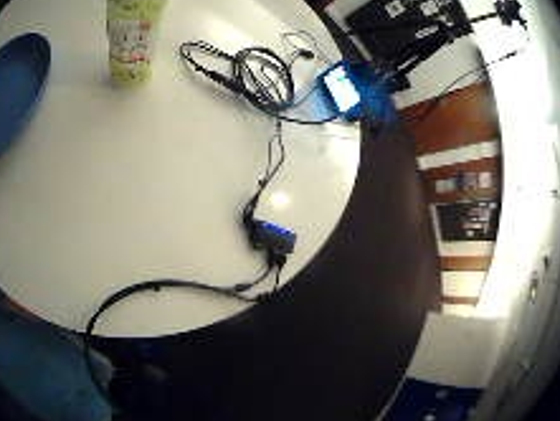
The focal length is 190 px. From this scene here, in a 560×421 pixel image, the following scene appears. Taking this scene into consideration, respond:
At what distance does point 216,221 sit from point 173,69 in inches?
10.41

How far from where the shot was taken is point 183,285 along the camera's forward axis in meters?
0.224

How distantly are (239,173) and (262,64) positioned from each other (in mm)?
261

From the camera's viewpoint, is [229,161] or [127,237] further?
[229,161]

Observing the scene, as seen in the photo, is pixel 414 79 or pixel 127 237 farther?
pixel 414 79

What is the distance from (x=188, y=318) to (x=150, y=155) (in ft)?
0.764

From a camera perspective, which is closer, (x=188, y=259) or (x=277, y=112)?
(x=188, y=259)

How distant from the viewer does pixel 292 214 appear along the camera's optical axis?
0.354 metres

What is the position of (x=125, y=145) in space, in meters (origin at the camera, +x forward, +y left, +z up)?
(0.195, 0.205, 0.083)

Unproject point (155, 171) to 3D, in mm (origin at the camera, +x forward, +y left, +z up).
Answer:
(221, 166, 51)

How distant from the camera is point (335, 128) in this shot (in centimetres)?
46.6

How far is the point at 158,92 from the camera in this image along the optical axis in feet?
0.723

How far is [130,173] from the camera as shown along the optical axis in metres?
0.200

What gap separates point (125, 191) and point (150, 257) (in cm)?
9.2

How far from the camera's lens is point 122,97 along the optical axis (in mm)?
187

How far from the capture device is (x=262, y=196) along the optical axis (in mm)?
318

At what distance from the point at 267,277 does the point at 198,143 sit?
0.242 m

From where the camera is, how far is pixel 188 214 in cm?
24.6

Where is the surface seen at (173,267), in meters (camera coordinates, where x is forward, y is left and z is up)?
(0.228, 0.139, -0.079)

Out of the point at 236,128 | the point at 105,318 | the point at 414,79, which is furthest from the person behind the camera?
the point at 414,79

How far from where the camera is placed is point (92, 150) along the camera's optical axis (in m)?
0.167

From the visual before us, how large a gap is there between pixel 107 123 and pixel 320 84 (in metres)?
0.484

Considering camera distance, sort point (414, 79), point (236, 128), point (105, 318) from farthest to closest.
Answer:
point (414, 79) > point (236, 128) > point (105, 318)
